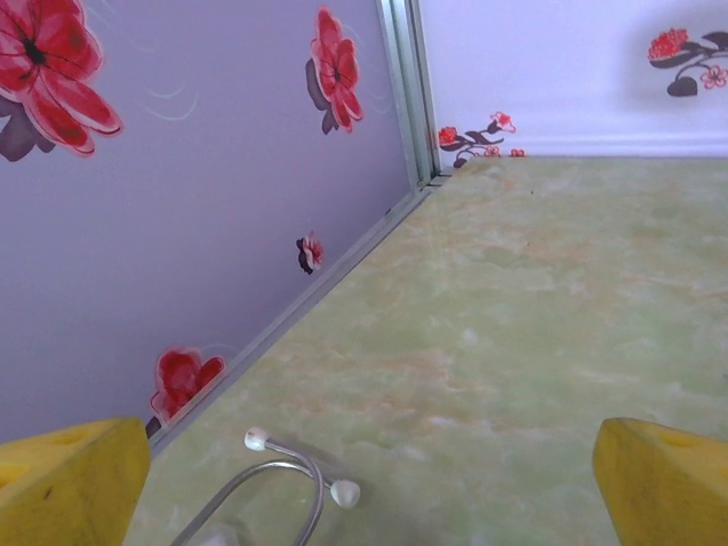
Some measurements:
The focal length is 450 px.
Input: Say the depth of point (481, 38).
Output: 49.4cm
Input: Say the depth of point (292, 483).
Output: 23.4cm
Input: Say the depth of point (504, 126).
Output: 53.5cm
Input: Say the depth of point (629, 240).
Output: 34.9cm
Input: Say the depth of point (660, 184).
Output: 41.0cm
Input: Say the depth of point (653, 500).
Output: 7.6cm
